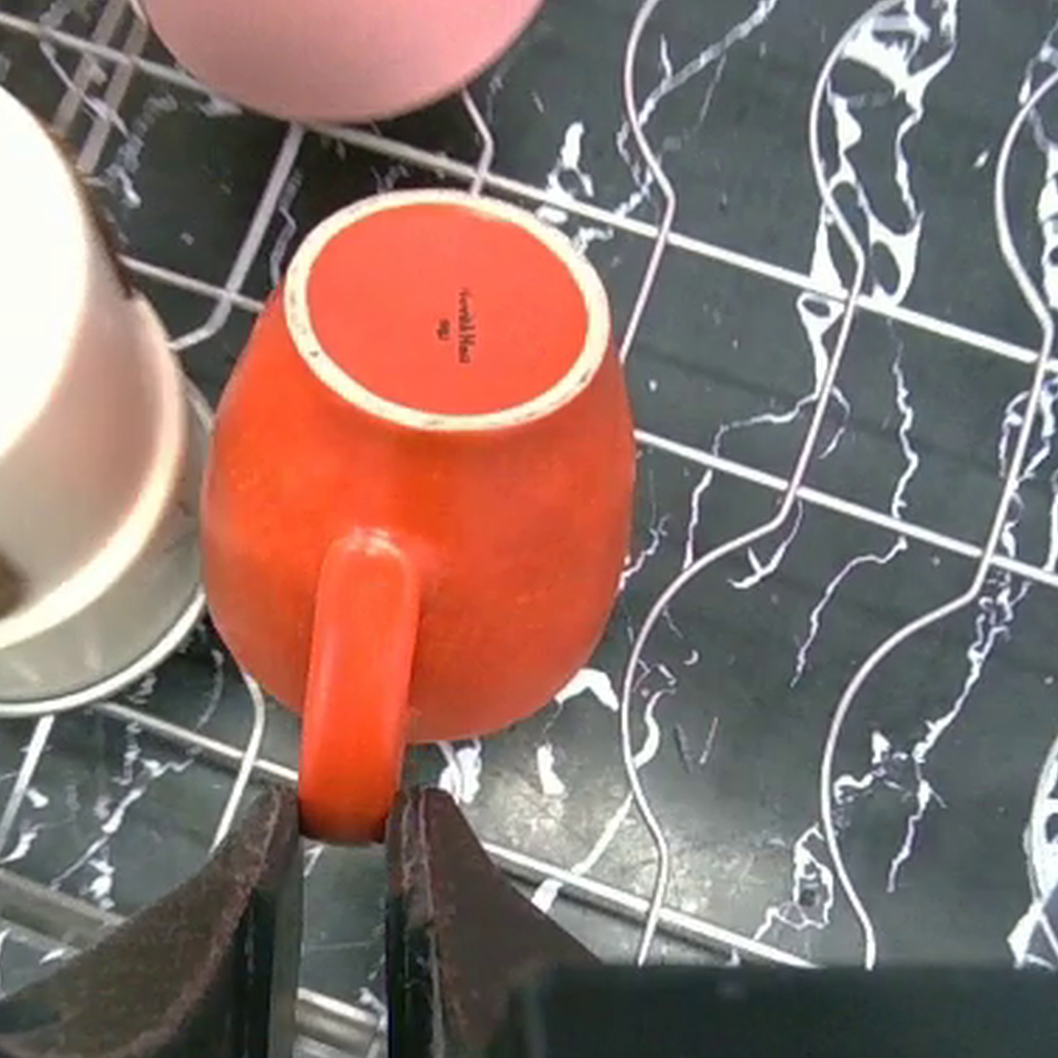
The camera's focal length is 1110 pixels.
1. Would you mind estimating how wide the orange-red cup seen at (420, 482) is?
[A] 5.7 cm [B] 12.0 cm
A
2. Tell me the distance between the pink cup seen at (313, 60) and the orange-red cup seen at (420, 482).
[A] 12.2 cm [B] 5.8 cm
A
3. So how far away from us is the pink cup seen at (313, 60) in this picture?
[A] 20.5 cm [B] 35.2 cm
A
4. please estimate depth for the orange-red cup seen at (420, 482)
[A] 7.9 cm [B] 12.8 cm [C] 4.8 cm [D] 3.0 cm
B
